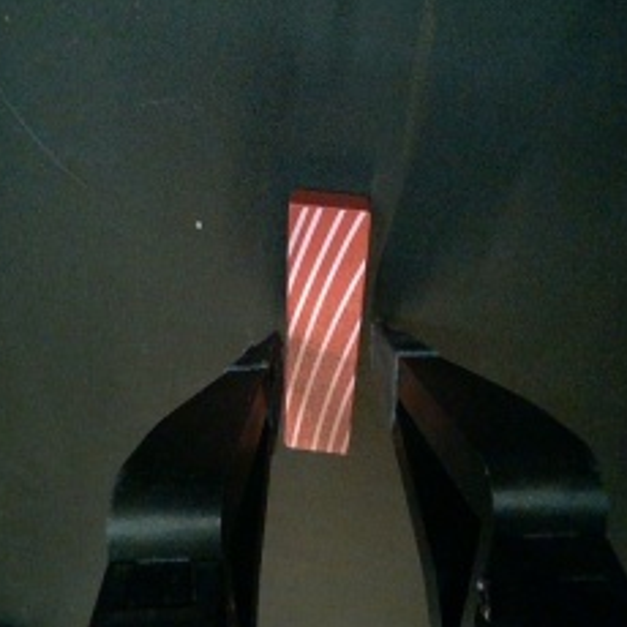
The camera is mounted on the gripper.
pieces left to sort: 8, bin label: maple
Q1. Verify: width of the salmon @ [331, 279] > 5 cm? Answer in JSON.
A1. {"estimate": false}

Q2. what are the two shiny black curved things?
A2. gripper fingers

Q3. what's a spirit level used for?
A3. it's used to check whether a surface is level or upright.

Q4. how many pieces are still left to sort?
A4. 8 pieces

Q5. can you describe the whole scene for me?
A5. a long reddish block with slanted white lines lies on a plain dark surface. two black gripper fingers come in from the bottom, one on each side of it. the surface has a few faint marks and is otherwise empty.

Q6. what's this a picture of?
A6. it's a close-up of a reddish block with white stripes, a bit like a slice of salmon, sitting between two black gripper fingers.

